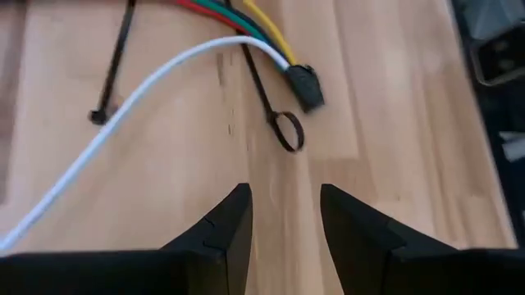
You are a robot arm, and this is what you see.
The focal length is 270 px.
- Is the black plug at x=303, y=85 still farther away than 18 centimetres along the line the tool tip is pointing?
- nope
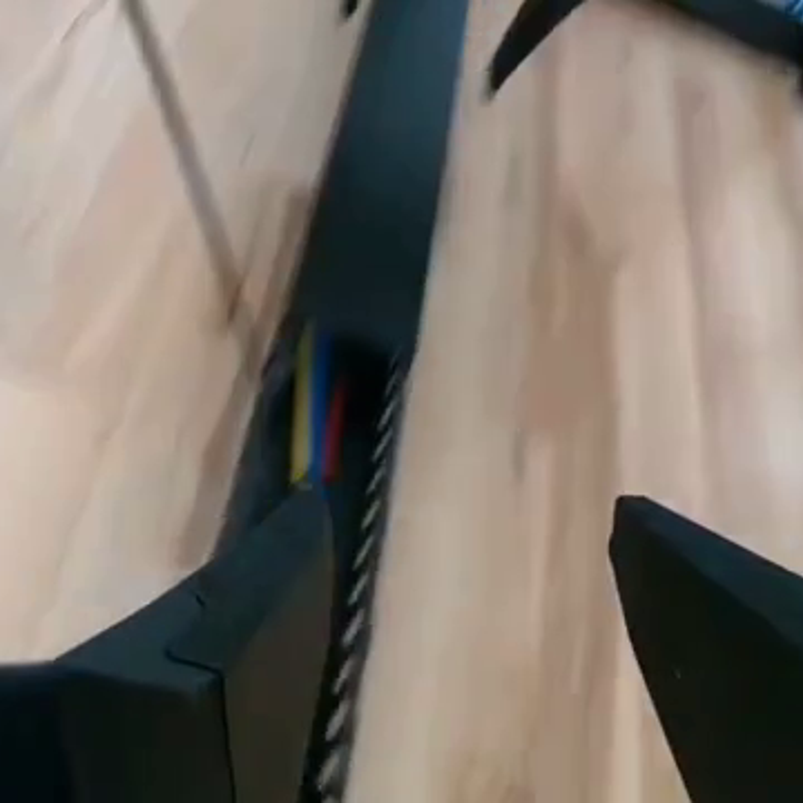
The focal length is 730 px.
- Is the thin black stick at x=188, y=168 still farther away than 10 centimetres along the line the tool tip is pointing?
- yep
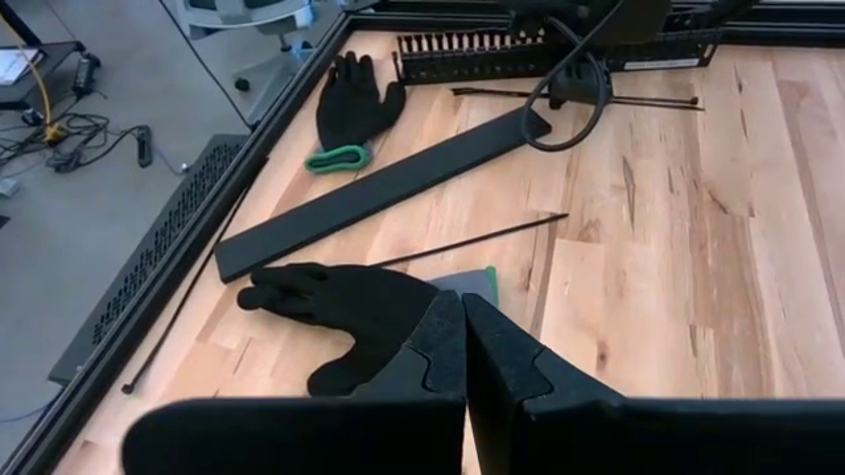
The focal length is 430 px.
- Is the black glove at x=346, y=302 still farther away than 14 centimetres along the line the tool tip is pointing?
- yep
